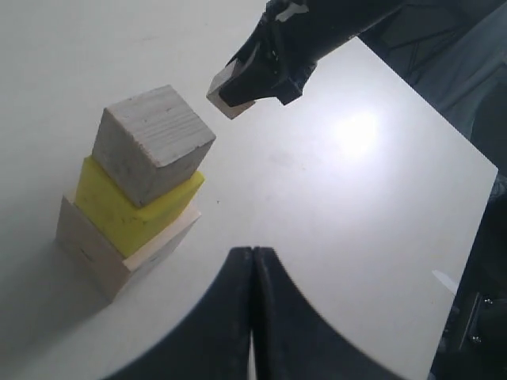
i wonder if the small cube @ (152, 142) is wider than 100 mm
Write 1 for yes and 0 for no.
0
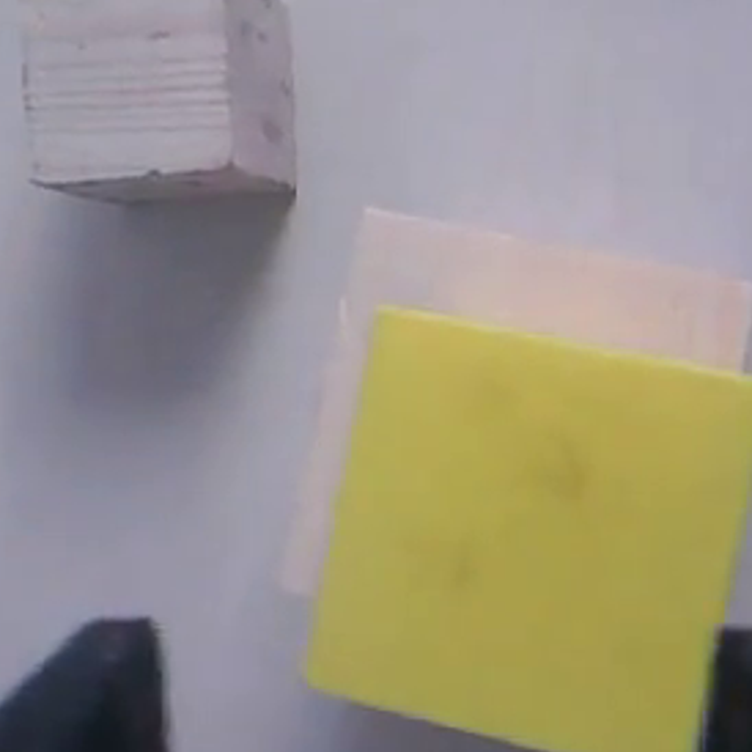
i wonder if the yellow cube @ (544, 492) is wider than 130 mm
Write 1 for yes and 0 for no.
0
